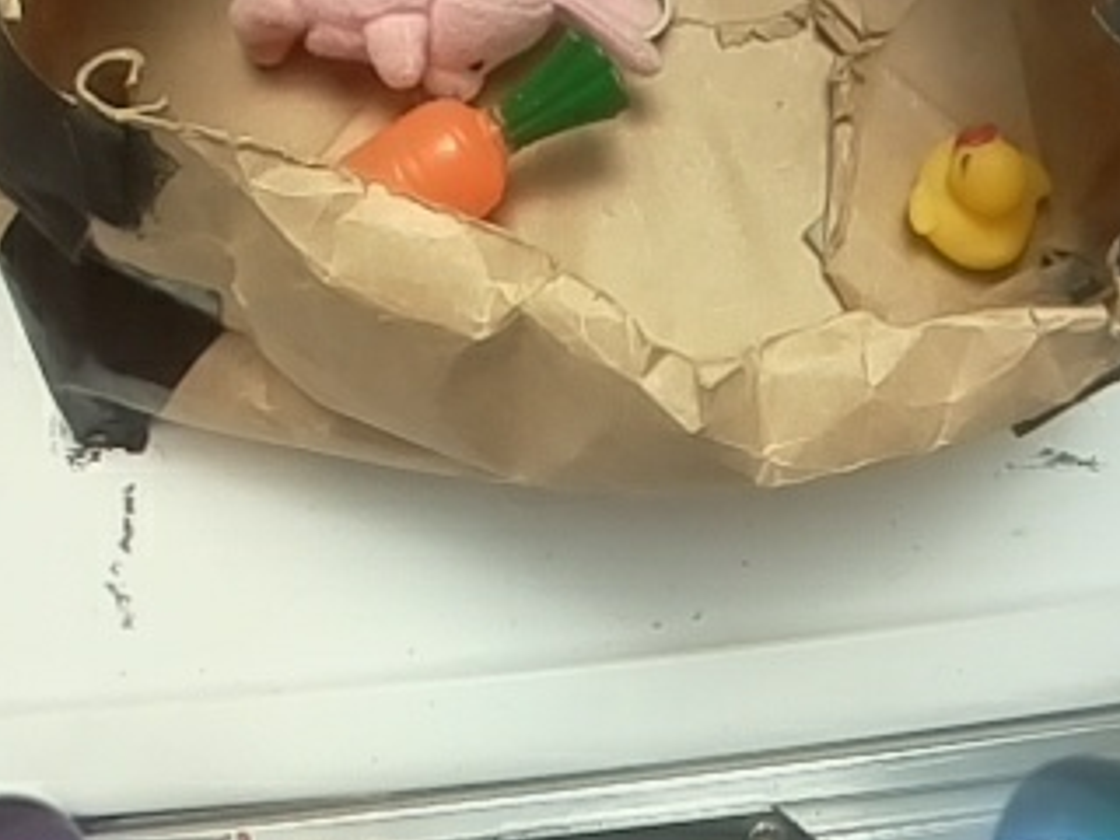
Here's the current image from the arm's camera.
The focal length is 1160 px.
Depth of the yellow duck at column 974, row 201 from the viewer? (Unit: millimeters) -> Close to 277 mm.
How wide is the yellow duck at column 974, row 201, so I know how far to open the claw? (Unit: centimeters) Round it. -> That'd be about 3 cm.
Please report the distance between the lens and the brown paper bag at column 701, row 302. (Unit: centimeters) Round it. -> 30 cm or so.
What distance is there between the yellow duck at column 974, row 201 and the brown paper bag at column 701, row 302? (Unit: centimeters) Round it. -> Just about 7 cm.
